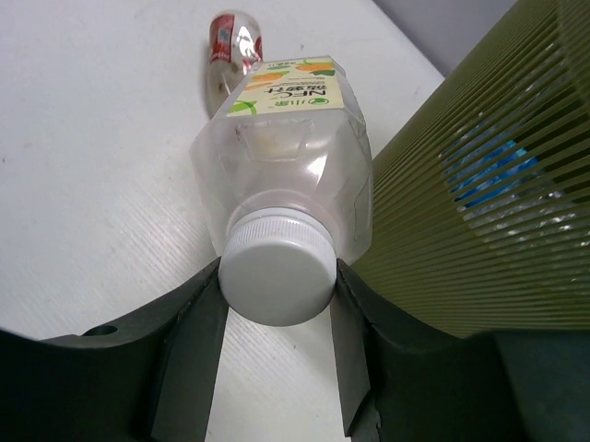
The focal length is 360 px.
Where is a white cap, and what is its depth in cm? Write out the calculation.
Position in the image: (277, 267)
Opposite edges: (219, 267), (336, 267)
Size in the image = 336 − 219 = 117 px
Actual size ≈ 3.8 cm
Depth = focal length × actual size / size in the image = 360 × 3.8 / 117 = 11.7 cm
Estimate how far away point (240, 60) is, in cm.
37.5
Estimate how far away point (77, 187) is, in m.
0.329
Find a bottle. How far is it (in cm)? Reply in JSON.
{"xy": [281, 157], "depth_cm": 13.7}
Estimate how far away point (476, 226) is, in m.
0.202
